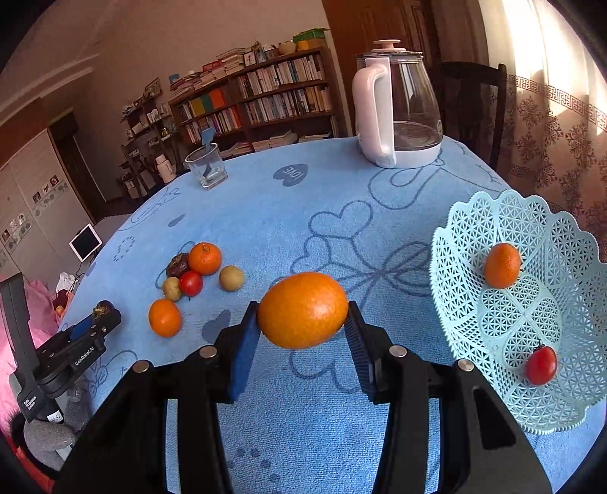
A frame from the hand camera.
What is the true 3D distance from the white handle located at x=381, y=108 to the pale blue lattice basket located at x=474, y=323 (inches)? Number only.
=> 11.1
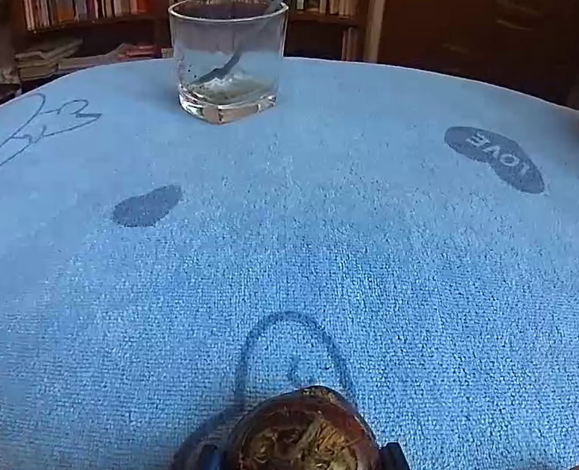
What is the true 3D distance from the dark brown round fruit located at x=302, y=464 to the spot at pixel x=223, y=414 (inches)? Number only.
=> 1.7
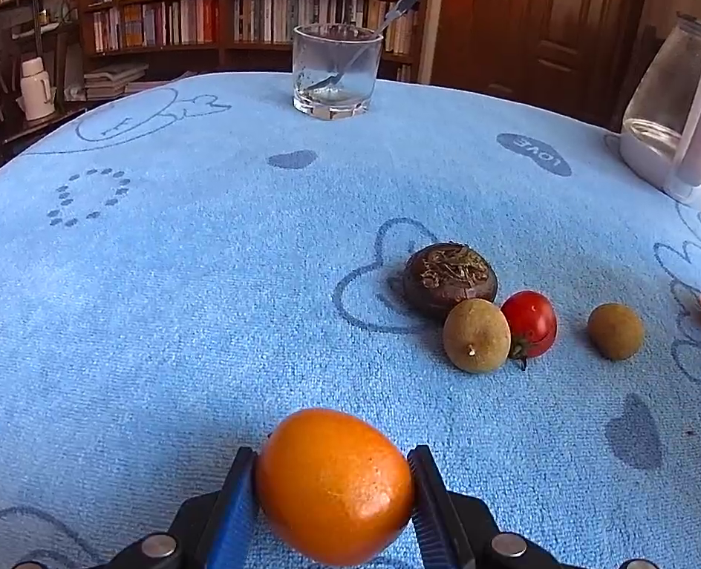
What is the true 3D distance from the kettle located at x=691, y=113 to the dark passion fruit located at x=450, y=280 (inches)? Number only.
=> 12.8
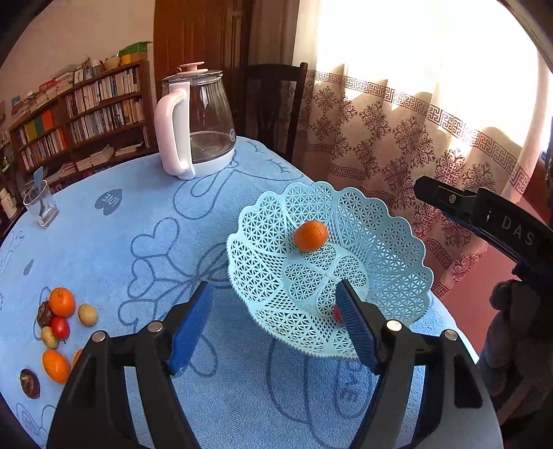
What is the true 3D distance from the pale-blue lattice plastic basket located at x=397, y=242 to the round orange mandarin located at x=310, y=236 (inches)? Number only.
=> 4.4
